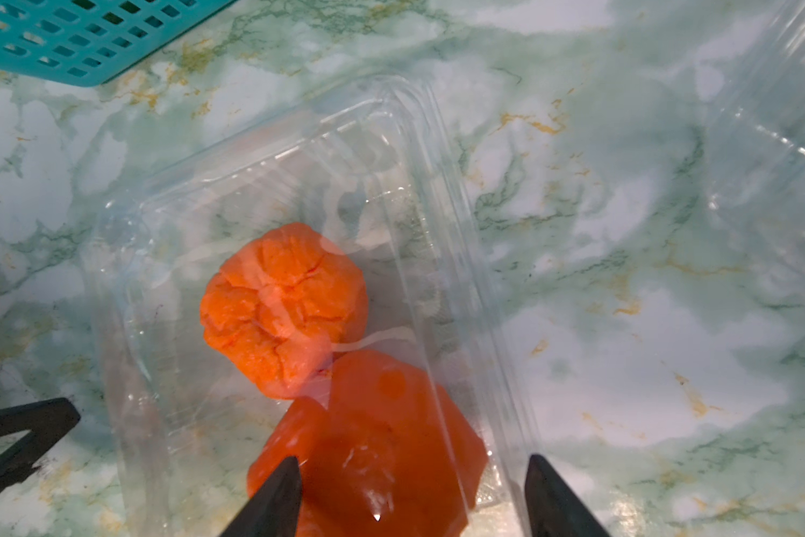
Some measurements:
In the tool frame, the teal basket at pixel x=34, y=11 is offset from the fingertips by 16.2 centimetres to the left, 11.2 centimetres up and 12.4 centimetres forward.
